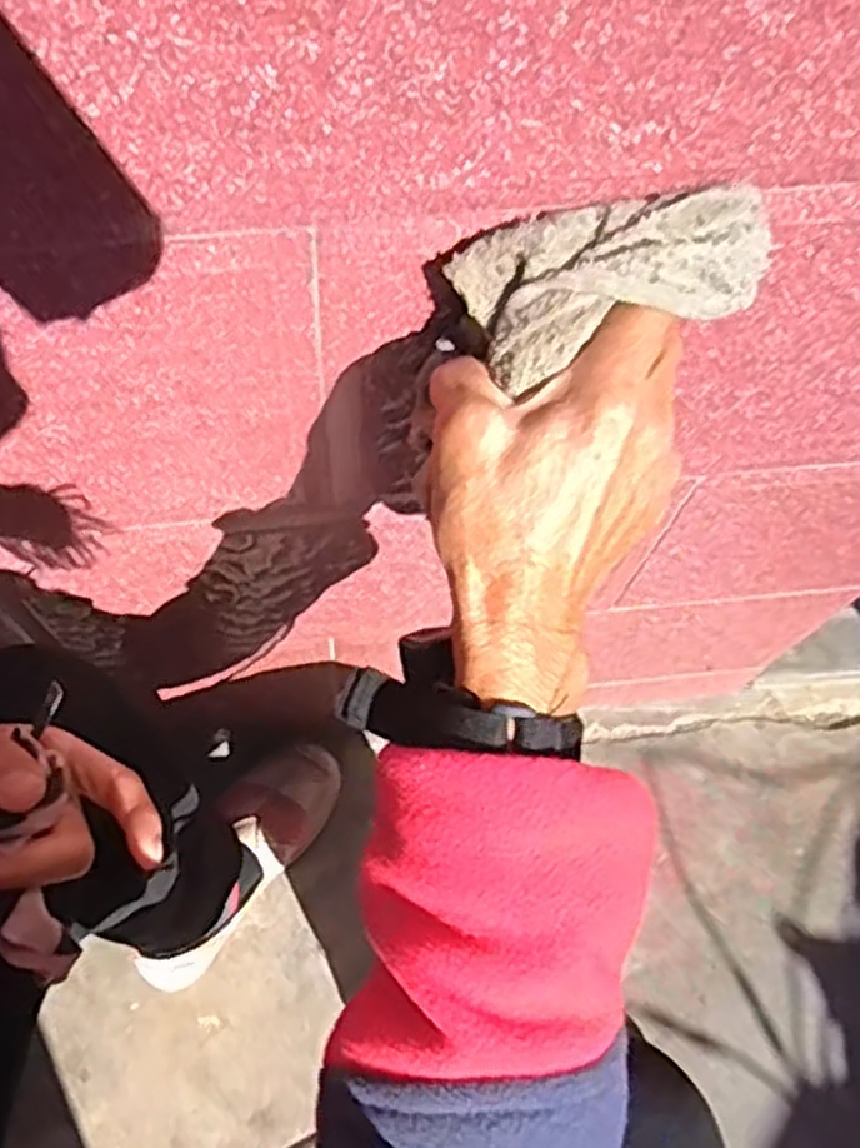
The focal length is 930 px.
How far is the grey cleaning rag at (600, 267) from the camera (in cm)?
30.4
